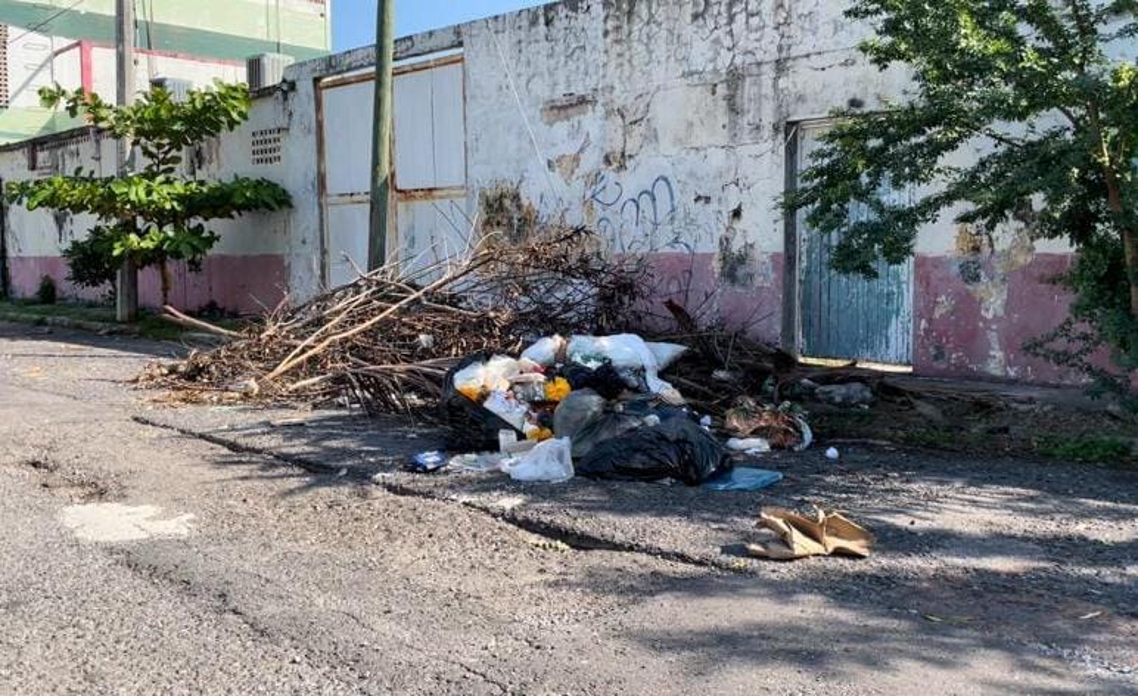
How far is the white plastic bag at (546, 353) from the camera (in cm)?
875.0
